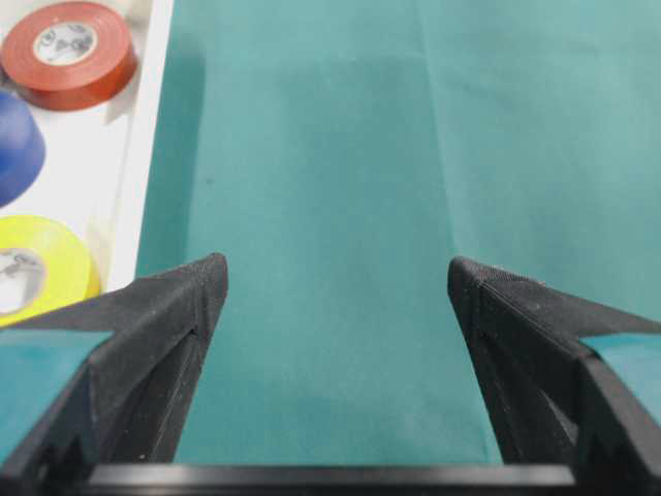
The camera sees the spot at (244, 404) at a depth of 11.7 inches.
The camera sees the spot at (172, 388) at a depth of 5.4 inches.
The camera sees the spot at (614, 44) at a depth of 16.4 inches.
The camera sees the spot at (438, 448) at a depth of 11.3 inches.
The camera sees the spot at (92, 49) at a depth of 15.1 inches.
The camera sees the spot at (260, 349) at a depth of 12.2 inches.
